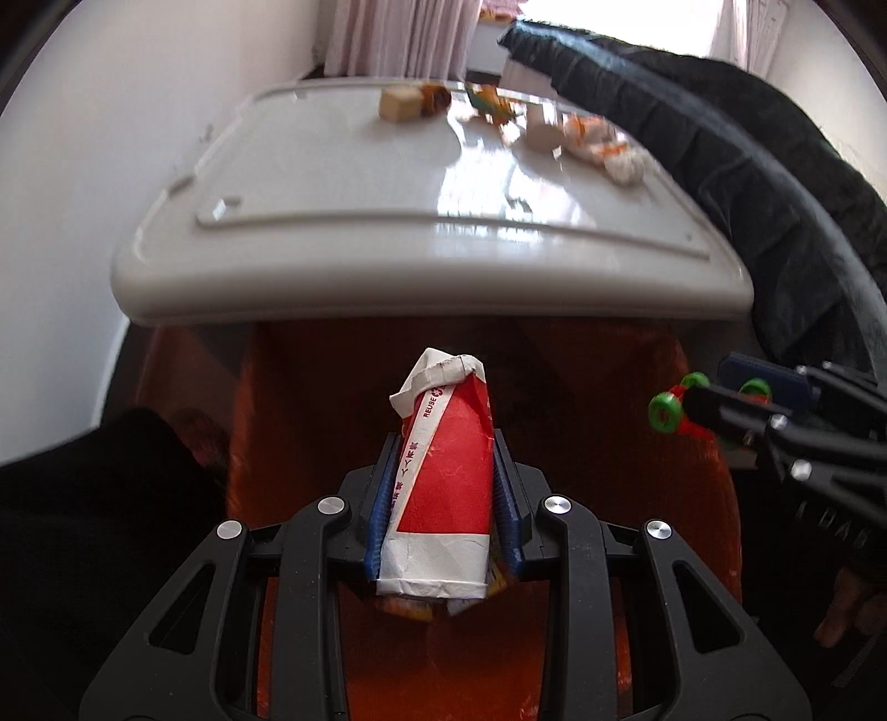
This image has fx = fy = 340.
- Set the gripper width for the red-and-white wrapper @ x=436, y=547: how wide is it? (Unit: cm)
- Probably around 2.7 cm.
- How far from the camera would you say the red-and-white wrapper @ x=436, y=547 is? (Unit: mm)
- 76 mm from the camera.
